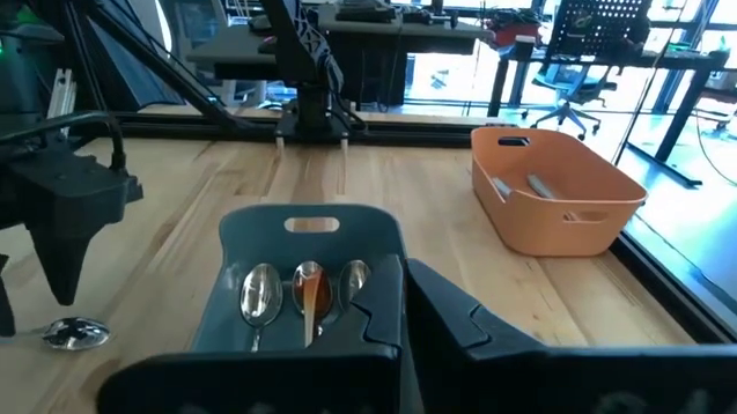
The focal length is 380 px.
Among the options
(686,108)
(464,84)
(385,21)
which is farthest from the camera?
(464,84)

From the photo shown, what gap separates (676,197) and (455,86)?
72.10 inches

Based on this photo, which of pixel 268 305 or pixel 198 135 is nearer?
pixel 268 305

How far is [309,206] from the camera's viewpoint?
32.6cm

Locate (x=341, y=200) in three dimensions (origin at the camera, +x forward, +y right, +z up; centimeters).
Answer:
(49.1, -3.4, 0.8)

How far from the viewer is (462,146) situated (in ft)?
2.171

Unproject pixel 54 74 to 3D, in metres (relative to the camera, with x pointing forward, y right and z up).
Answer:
(0.571, -0.475, 0.201)

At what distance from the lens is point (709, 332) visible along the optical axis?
0.305 meters

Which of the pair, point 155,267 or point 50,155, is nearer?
point 50,155

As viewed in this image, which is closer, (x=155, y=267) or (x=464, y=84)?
(x=155, y=267)

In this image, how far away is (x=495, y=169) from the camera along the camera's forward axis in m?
0.538

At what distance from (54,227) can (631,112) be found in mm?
3923

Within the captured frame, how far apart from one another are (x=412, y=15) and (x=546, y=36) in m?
1.416

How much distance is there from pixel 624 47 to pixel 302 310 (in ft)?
7.913

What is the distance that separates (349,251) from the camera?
1.126ft

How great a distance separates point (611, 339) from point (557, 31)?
2.110m

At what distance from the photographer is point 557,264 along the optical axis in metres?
0.396

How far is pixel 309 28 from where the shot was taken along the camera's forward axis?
21.64 inches

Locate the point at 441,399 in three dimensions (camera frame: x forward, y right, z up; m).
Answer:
(0.069, 0.014, -0.036)

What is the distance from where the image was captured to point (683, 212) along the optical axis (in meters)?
2.192

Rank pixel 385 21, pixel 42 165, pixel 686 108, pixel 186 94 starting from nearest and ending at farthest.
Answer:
pixel 42 165
pixel 186 94
pixel 385 21
pixel 686 108

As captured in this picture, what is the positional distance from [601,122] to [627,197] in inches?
134.08

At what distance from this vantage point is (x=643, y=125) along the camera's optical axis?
10.421 ft
